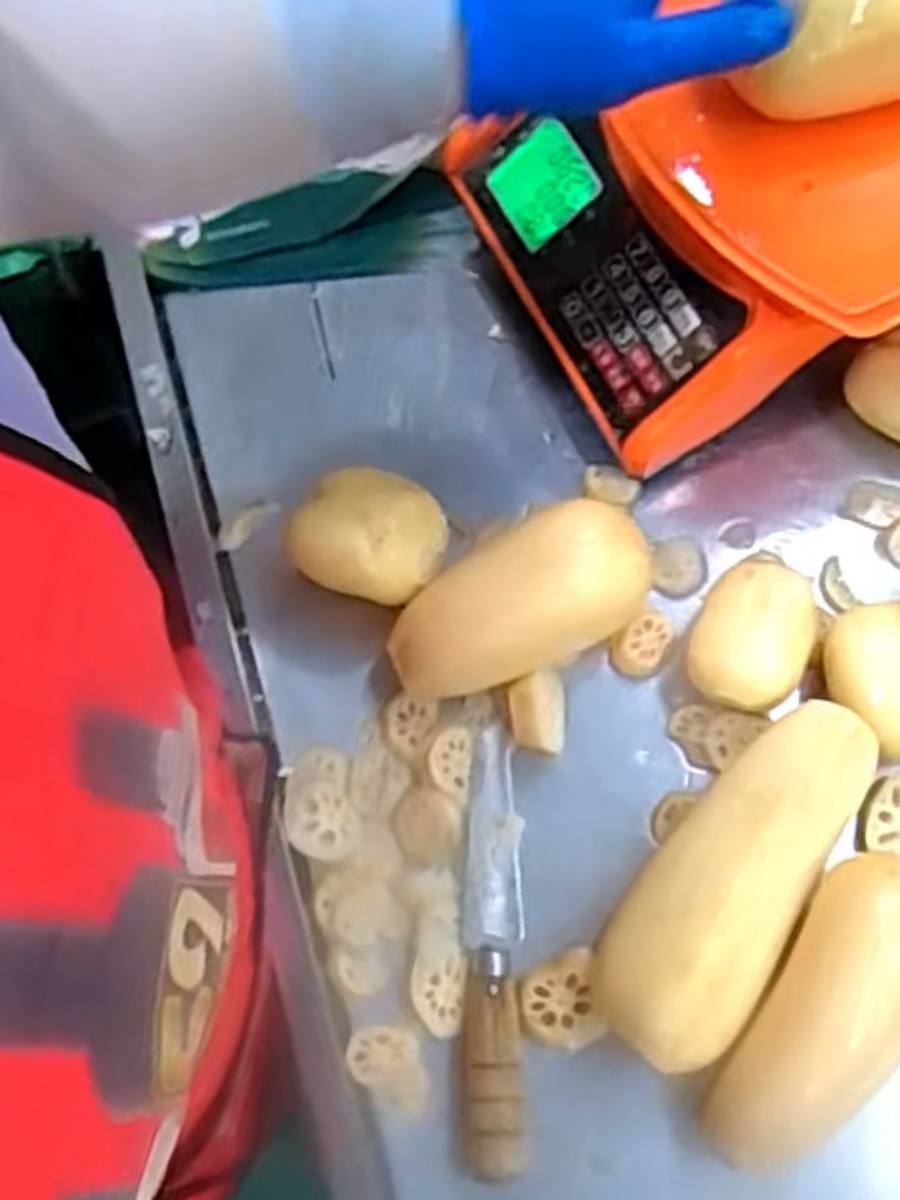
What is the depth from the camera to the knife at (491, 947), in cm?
52.1
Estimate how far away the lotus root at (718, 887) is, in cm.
51.6
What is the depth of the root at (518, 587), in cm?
56.0
